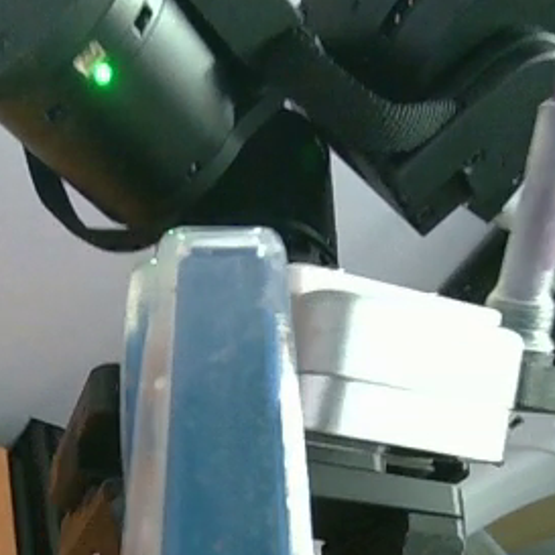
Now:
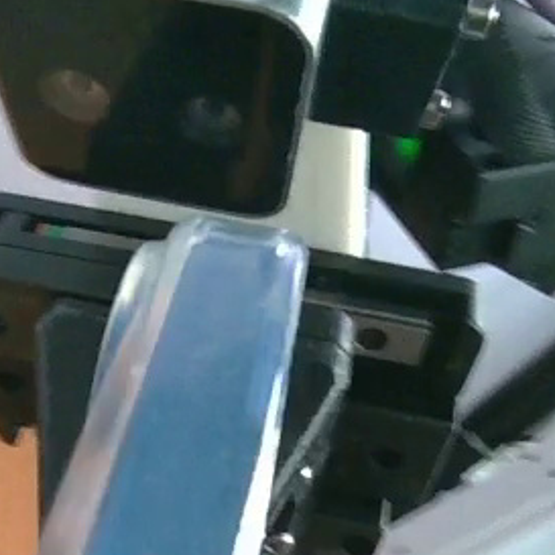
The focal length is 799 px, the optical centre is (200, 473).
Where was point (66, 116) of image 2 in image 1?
moved
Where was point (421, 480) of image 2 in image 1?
moved
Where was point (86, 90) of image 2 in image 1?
moved
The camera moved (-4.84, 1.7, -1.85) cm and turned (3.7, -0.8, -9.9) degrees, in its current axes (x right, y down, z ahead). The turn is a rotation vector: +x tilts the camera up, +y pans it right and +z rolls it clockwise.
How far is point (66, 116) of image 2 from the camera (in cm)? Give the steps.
In image 1: it moved, so can't triangulate
Depth ≈ 10.5 cm
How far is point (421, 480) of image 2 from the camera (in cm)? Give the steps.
In image 1: it moved, so can't triangulate
Depth ≈ 16.8 cm
